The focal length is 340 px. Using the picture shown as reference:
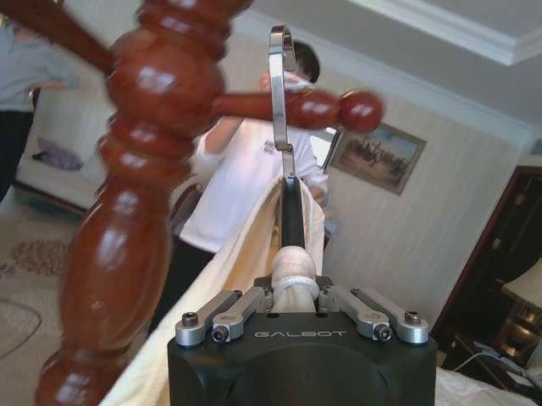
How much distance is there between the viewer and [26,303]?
1.911 metres

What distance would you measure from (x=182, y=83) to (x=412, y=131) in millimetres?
3528

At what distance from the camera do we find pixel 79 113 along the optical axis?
11.197ft

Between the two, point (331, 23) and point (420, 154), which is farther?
point (420, 154)

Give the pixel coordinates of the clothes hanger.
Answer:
(292, 211)

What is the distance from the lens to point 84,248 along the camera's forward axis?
0.829ft

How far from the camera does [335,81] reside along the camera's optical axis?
3.305 meters

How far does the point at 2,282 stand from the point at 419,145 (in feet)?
11.747

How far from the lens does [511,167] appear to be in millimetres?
3376

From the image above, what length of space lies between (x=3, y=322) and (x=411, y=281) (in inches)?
136.63

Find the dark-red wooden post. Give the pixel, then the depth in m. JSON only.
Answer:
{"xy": [127, 211], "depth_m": 0.255}

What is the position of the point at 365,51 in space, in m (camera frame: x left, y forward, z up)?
(-0.865, 3.086, 1.459)

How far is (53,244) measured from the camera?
262.1cm

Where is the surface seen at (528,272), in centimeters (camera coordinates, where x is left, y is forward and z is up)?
(-177.9, 229.4, -45.2)

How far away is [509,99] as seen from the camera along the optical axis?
2.895 m

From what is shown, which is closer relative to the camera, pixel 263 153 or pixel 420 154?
pixel 263 153

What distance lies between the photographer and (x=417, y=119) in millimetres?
3336

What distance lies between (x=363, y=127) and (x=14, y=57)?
316.4 centimetres

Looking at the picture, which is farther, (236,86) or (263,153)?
(236,86)
